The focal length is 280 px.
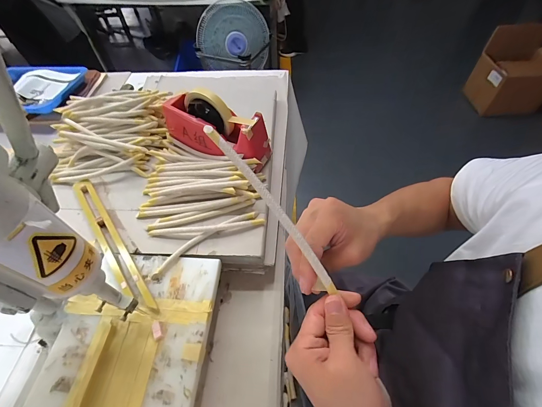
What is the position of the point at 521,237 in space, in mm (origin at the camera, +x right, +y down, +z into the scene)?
(223, 30, 250)

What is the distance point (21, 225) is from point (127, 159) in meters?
0.367

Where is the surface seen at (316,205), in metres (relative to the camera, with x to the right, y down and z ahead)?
(0.049, 0.002, 0.303)

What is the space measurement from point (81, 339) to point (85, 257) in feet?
0.618

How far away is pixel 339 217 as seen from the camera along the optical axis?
0.275 metres

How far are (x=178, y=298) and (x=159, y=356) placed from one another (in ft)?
0.241

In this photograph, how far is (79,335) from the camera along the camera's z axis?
1.227ft

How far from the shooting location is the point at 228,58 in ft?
4.845

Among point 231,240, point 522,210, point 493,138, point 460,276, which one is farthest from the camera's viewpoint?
point 493,138

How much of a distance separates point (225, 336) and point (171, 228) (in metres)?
0.186

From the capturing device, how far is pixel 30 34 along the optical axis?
1.446 meters

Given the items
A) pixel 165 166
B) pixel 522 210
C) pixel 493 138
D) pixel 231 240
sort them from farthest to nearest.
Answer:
pixel 493 138 > pixel 165 166 > pixel 231 240 > pixel 522 210

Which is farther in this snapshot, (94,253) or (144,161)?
(144,161)

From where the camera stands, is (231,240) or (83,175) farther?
(83,175)

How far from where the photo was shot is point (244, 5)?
1485 millimetres

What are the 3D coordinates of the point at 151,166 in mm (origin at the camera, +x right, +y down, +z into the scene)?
(-231, -72, 541)

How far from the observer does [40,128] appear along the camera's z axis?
716mm

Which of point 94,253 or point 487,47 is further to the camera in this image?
point 487,47

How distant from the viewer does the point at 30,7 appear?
52.84 inches

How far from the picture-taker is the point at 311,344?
24.5 cm

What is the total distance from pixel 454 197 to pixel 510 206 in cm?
12.1

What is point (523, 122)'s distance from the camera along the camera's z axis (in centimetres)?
170.5

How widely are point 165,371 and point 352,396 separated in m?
0.238
